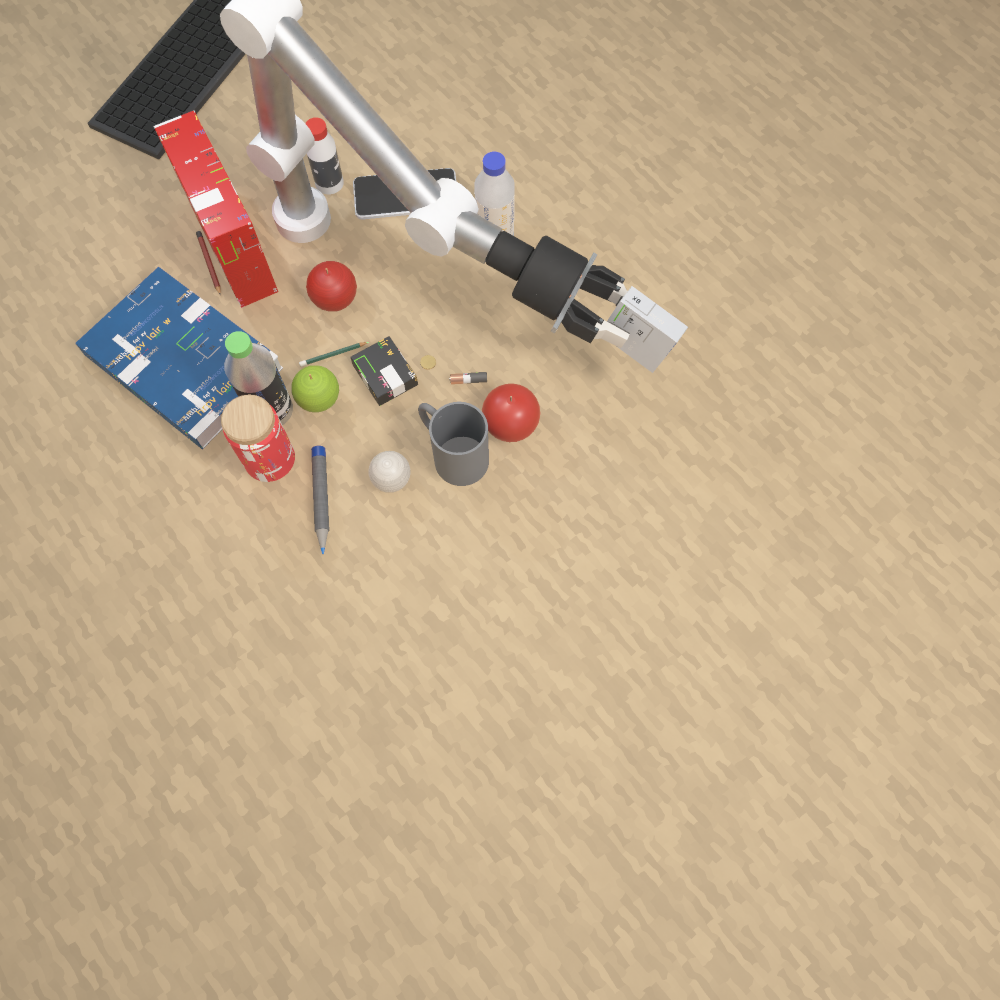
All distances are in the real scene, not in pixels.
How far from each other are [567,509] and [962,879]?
62.9 cm

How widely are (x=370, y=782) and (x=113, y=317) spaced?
0.72 metres

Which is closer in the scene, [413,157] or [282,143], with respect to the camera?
[413,157]

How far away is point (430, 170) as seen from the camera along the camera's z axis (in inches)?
58.01

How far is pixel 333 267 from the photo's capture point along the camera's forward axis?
134.8cm

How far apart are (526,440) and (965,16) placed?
40.83 inches

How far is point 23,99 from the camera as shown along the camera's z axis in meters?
1.54

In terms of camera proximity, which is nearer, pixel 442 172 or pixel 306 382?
pixel 306 382

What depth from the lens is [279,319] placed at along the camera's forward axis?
4.564 feet

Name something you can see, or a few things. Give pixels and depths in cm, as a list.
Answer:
- pencil (332, 354): 136.3 cm
- box (646, 329): 115.9 cm

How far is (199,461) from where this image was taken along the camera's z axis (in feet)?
4.31

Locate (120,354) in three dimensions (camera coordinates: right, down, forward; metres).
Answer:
(-0.515, -0.197, 1.335)

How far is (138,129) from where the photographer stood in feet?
4.90

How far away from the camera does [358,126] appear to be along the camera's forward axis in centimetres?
111.0

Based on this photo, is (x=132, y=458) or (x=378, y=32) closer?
(x=132, y=458)

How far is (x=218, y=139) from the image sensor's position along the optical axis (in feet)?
4.95

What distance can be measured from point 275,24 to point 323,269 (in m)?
0.34

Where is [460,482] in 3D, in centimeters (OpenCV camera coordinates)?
(-5.2, -2.3, 128.6)
